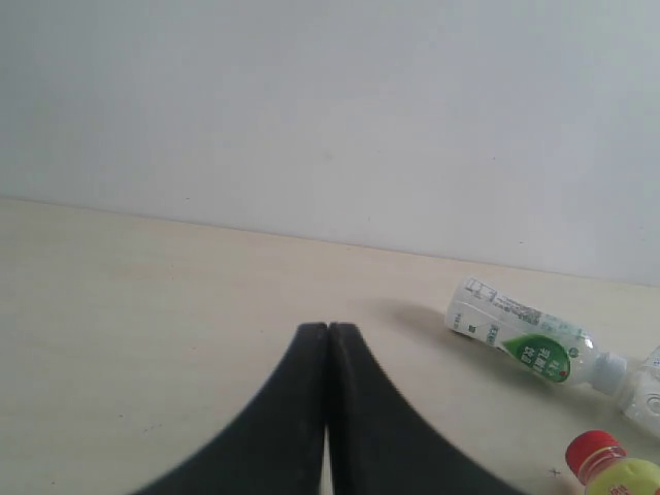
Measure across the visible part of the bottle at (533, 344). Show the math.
Actual span ~ 5.8 cm
Endpoints: (524, 364), (549, 314)
Span in the image = sqrt((549 - 524)**2 + (364 - 314)**2) = 56 px
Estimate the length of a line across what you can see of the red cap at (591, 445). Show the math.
Actual span ~ 3.8 cm
Endpoints: (567, 463), (608, 433)
Span in the image = sqrt((608 - 567)**2 + (463 - 433)**2) = 51 px
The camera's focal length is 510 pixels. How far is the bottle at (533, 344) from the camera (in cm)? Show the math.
Depth = focal length * actual span / span in the image = 510 * 5.8 / 56 = 52.8 cm
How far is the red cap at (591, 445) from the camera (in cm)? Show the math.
Depth = focal length * actual span / span in the image = 510 * 3.8 / 51 = 38.0 cm
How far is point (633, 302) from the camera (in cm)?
78.0
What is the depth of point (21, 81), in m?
0.58
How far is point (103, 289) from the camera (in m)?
0.51
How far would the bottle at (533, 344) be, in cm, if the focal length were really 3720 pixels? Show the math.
Depth = focal length * actual span / span in the image = 3720 * 5.8 / 56 = 385.3 cm
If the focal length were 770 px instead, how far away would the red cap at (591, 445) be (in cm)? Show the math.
Depth = focal length * actual span / span in the image = 770 * 3.8 / 51 = 57.4 cm
